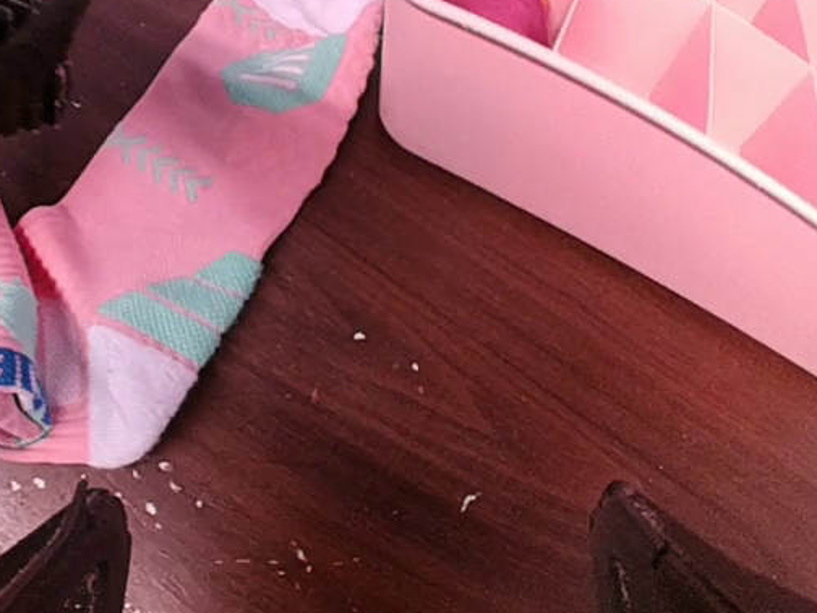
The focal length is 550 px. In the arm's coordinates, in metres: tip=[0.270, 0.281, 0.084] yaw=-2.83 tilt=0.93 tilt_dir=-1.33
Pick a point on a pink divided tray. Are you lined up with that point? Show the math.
Pink divided tray: at (681, 133)
Going straight down, the gripper lands at: (339, 522)
Gap right in the image ≈ 0.090 m
Gap up in the image ≈ 0.089 m
Image right, in the arm's axes = (cos(yaw), sin(yaw)) = (cos(-2.83), sin(-2.83)) = (-0.952, -0.307)
Image up, in the arm's axes = (-sin(yaw), cos(yaw)) = (0.307, -0.952)
Move = gap right × image right + gap up × image up = 0.090 × (-0.952, -0.307) + 0.089 × (0.307, -0.952) = (-0.058, -0.112) m
Goal = tip + move = (0.270, 0.281) + (-0.058, -0.112) = (0.212, 0.169) m
Length of the move = √((-0.058)² + (-0.112)²) = 0.126 m
Lined up (within 0.02 m)? 0.126 ≥ 0.02, so no
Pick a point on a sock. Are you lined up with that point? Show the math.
Sock: at (89, 323)
Going straight down, the gripper lands at: (339, 522)
Gap right in the image ≈ -0.082 m
Gap up in the image ≈ 0.059 m
Image right, in the arm's axes = (cos(yaw), sin(yaw)) = (cos(-2.83), sin(-2.83)) = (-0.952, -0.307)
Image up, in the arm's axes = (-sin(yaw), cos(yaw)) = (0.307, -0.952)
Move = gap right × image right + gap up × image up = -0.082 × (-0.952, -0.307) + 0.059 × (0.307, -0.952) = (0.096, -0.031) m
Goal = tip + move = (0.270, 0.281) + (0.096, -0.031) = (0.366, 0.250) m
Length of the move = √(0.096² + (-0.031)²) = 0.101 m
Lined up (within 0.02 m)? 0.101 ≥ 0.02, so no
